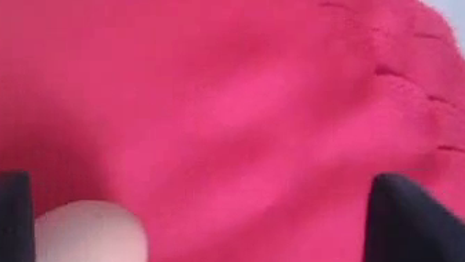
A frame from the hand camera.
**Is the egg beyond where the jaws end up after a 4.8 cm advance along their pointing direction? Write 1 for yes and 0 for no.**
1

**In the photo, does the egg appear to the left of the hand? Write 1 for yes and 0 for no.**
1

